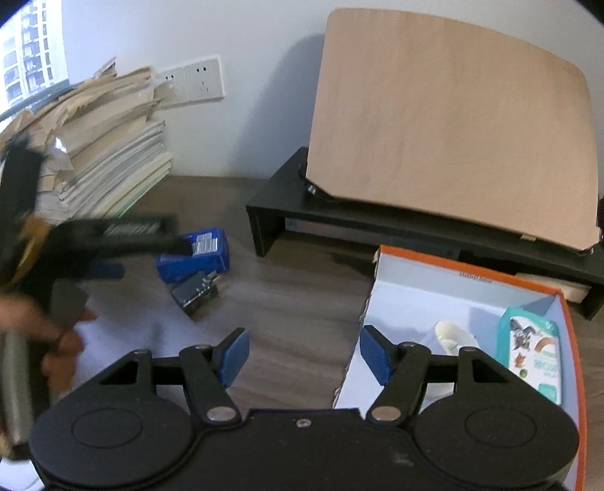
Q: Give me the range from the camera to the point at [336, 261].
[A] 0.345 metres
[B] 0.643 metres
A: [A] 0.345 metres
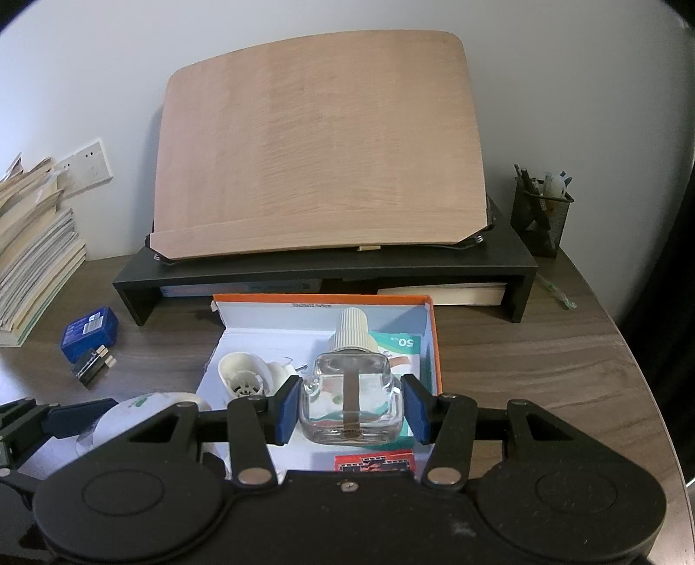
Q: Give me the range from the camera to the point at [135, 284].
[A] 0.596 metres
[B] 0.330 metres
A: [B] 0.330 metres
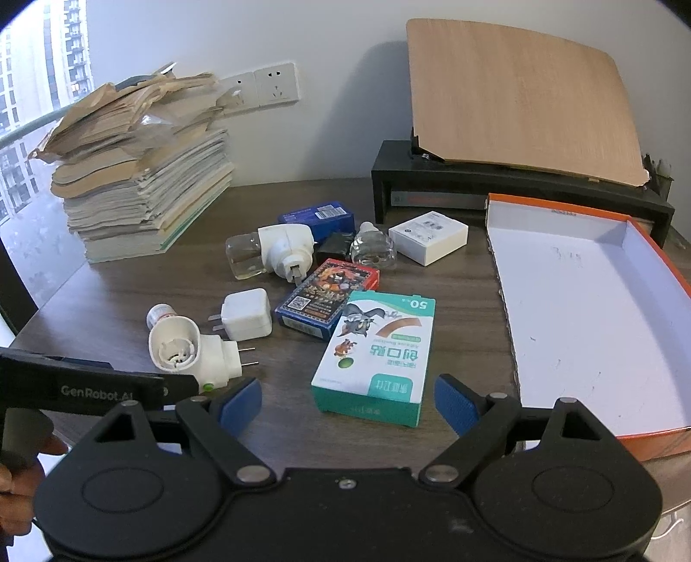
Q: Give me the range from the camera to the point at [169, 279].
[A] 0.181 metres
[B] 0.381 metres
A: [B] 0.381 metres
